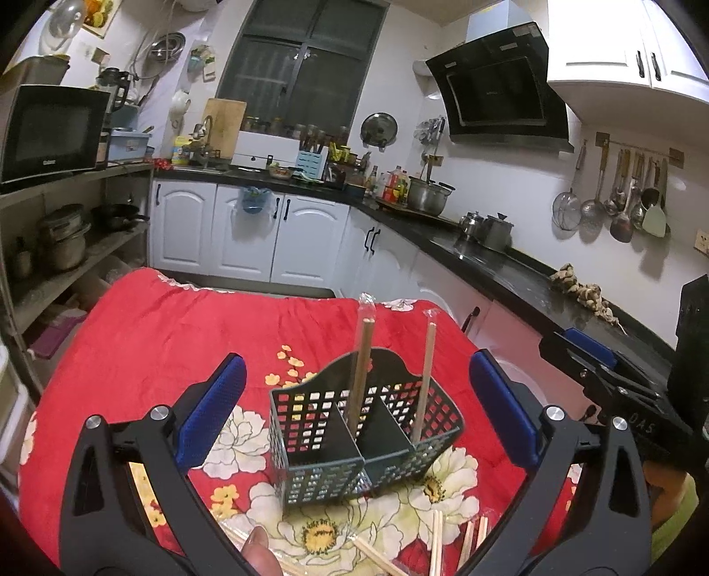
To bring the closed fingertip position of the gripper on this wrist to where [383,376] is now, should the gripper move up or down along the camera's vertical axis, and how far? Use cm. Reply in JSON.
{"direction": "down", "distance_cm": 5.7}

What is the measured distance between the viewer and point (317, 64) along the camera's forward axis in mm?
1727

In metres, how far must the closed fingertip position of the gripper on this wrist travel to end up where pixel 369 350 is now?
0.10

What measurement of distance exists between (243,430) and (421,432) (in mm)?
209

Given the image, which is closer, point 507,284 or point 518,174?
point 507,284

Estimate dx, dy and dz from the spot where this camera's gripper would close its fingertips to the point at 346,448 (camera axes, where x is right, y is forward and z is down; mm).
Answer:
(-6, 78, 111)

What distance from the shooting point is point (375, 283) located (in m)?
1.25

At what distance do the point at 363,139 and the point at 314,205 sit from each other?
86.1cm

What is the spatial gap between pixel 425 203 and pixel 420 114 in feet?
3.98

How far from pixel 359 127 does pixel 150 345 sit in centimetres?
213.5

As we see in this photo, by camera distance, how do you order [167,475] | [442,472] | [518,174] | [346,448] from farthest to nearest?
[518,174], [442,472], [346,448], [167,475]

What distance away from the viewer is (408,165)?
2.08m

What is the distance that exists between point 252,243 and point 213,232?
25.7 cm

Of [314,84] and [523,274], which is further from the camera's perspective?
[314,84]

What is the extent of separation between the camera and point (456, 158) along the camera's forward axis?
1579mm

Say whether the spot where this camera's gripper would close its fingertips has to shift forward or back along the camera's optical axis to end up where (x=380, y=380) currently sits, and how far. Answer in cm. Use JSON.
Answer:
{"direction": "forward", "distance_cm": 12.5}

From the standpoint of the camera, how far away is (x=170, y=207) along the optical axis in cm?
131.2

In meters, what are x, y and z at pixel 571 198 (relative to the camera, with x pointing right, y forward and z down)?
(0.873, 0.801, -0.336)

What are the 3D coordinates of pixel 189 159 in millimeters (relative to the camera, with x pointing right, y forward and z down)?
(-1210, 1598, -901)

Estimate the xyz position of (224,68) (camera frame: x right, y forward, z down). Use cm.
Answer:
(-100.5, 145.9, -166.2)

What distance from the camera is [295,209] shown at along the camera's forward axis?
1563 millimetres

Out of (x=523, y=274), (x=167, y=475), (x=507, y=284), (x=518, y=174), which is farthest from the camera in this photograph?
(x=518, y=174)

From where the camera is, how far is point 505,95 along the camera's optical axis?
931mm

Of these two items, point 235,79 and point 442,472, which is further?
point 235,79

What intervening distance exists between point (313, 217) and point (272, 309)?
1.17 metres

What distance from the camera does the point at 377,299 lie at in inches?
47.90

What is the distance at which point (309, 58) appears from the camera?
1689 millimetres
